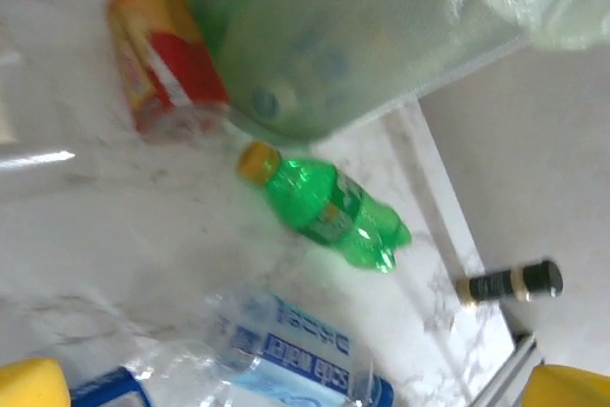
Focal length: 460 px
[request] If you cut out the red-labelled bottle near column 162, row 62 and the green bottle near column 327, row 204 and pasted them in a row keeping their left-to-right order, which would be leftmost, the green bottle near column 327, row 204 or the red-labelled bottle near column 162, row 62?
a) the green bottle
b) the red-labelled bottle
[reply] b
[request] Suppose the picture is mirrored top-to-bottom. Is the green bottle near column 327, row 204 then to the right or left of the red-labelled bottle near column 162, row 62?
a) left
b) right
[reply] b
